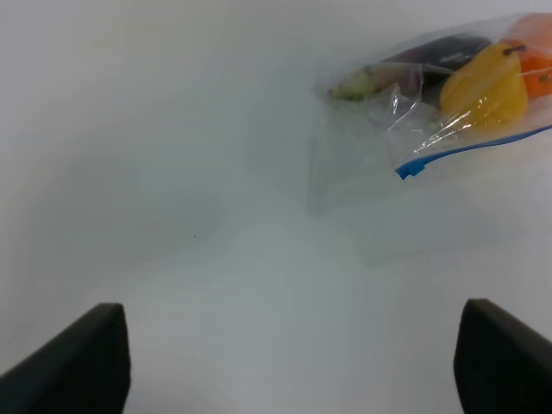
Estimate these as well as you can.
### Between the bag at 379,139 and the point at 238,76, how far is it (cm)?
They're about 14.6 cm apart.

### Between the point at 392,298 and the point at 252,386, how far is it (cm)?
They're about 11.0 cm apart.

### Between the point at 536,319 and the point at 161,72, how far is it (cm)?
They're about 36.7 cm apart.

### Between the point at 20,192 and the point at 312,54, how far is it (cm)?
They're about 29.2 cm apart.

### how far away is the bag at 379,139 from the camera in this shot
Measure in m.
Looks like 0.446 m.

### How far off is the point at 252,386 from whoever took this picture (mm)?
It's roughly 311 mm from the lens.

